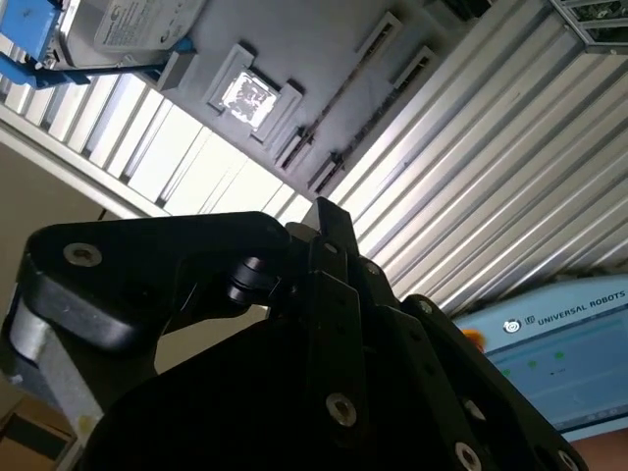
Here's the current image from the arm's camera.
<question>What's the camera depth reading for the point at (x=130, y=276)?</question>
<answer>7.4 centimetres</answer>
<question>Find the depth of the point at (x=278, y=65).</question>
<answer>30.8 centimetres</answer>
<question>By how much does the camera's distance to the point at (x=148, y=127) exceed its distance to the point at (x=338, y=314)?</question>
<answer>26.0 centimetres</answer>
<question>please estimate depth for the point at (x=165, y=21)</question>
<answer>25.0 centimetres</answer>
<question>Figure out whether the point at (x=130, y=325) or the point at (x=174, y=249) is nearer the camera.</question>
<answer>the point at (x=130, y=325)</answer>
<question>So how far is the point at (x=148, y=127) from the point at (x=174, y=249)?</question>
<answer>30.2 centimetres</answer>
